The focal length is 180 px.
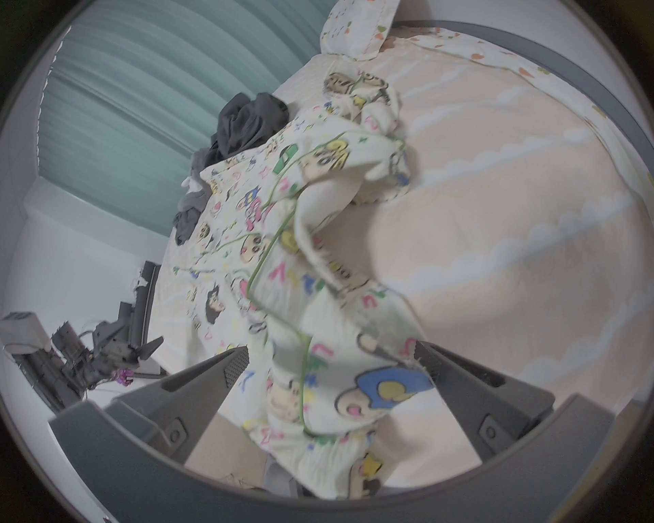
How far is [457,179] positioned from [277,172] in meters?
0.215

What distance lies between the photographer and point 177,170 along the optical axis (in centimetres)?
130.9

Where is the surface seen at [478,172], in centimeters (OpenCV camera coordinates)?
(11.9, -7.0, 10.2)

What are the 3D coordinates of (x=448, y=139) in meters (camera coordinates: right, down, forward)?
(0.113, -0.112, 0.122)

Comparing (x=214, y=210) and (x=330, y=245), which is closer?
(x=330, y=245)

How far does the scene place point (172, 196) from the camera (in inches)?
61.25

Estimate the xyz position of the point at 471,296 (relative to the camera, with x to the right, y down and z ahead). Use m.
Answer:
(0.087, 0.021, 0.087)

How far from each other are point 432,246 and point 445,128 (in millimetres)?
127

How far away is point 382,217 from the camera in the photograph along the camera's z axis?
0.137 meters

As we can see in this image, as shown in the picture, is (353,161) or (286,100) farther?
(286,100)

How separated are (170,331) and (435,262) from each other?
662mm

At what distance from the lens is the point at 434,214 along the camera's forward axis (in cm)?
11.5

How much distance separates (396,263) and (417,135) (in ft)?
0.441

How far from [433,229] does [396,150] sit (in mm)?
65

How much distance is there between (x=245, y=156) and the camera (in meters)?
0.337

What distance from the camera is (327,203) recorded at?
0.116m

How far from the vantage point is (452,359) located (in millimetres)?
61

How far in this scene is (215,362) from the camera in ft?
0.205

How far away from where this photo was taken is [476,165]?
0.104 m

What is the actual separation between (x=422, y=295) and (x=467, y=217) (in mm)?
64

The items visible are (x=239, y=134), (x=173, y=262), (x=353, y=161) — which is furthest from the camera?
(x=173, y=262)

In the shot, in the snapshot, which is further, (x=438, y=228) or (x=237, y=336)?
(x=237, y=336)

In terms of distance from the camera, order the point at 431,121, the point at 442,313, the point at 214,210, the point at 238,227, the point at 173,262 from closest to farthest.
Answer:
the point at 442,313, the point at 431,121, the point at 238,227, the point at 214,210, the point at 173,262
